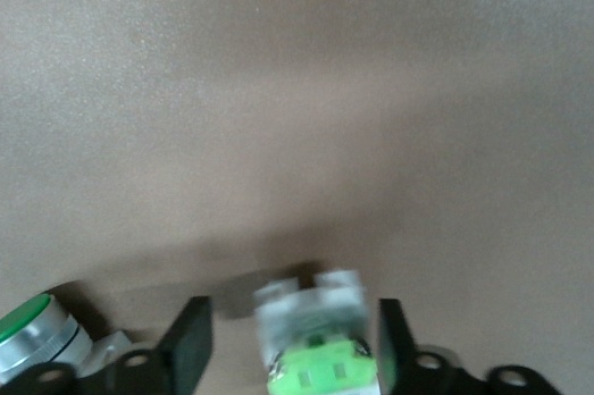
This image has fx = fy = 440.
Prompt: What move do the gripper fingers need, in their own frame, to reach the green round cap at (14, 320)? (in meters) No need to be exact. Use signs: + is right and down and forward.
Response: (-0.09, -0.01, -0.01)

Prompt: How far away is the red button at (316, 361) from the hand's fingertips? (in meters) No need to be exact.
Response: 0.02

